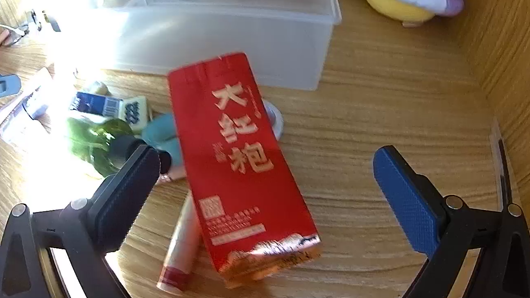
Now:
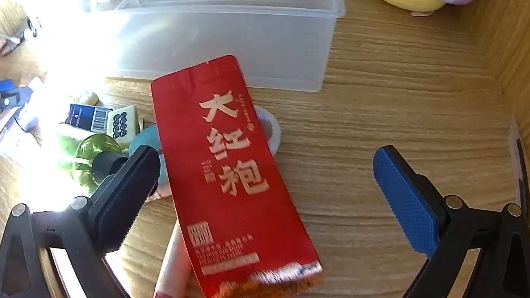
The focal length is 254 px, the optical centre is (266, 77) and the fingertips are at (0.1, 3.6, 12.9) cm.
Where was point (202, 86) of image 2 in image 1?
[214, 77]
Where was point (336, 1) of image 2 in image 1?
[333, 9]
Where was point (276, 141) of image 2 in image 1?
[279, 128]
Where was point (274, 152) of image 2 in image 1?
[278, 138]
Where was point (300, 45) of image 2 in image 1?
[300, 47]
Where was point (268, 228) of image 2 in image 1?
[273, 203]
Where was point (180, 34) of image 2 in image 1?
[188, 33]
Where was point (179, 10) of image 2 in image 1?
[186, 11]
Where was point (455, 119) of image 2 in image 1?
[440, 119]
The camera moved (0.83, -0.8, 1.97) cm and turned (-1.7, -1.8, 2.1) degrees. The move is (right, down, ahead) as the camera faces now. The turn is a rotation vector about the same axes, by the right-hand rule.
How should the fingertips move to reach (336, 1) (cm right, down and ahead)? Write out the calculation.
Same point in image 1: (333, 9)
Lens distortion: small
Without the rotation = (333, 9) rotated by (1.7, 1.8, -2.1) degrees = (339, -2)
Shift in x = 339 - 336 = 3 px, too small to triangulate
Estimated depth ≈ 14.6 cm
Right of the camera ≈ 4.2 cm
Down from the camera ≈ -4.7 cm
From the fingertips = (right, down, depth) - fingertips = (4.2, -4.7, 14.6) - (0.1, 3.6, 12.9) = (4.1, -8.3, 1.7) cm
If I closed now, would that point be between the fingertips? no
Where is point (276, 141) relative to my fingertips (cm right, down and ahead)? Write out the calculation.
Same point in image 1: (279, 128)
Lens distortion: small
Without the rotation = (279, 128) rotated by (1.7, 1.8, -2.1) degrees = (289, 120)
Shift in y = 120 - 141 = -21 px
Pixels from centre = 120 - 77 = 43 px
Depth = (focal length * move down - pixels from centre * move ahead) / shift = (254 * (-0.8) - 43 * 1.97) / (-21) = (-203.2 - 84.71) / (-21) = -287.91 / (-21) = 13.7 cm
Right of the camera = (x - centre x) * depth / focal length = (276 - 266) * 13.7 / 254 = 0.5 cm
Down from the camera = (y - centre y) * depth / focal length = (141 - 77) * 13.7 / 254 = 3.5 cm
From the fingertips = (right, down, depth) - fingertips = (0.5, 3.5, 13.7) - (0.1, 3.6, 12.9) = (0.4, -0.1, 0.8) cm
If I closed now, would that point be between the fingertips? maybe
